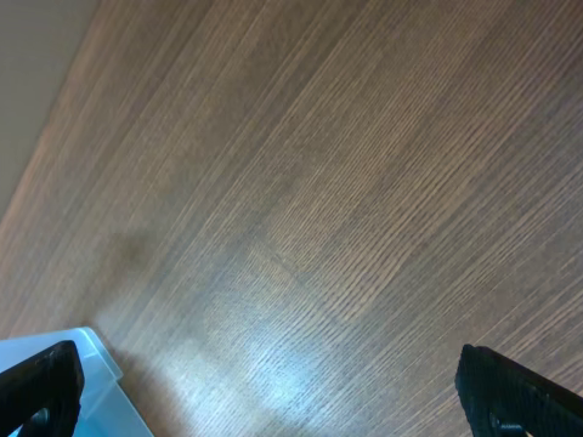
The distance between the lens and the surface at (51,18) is 38.0 cm.
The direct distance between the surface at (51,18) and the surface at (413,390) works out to 46.4 cm.
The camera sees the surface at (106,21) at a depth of 38.9 cm.
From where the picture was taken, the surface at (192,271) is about 34.6 cm away.
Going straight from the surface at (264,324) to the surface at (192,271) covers 8.1 cm.
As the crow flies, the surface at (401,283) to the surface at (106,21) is 37.7 cm.
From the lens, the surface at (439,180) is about 26.6 cm away.
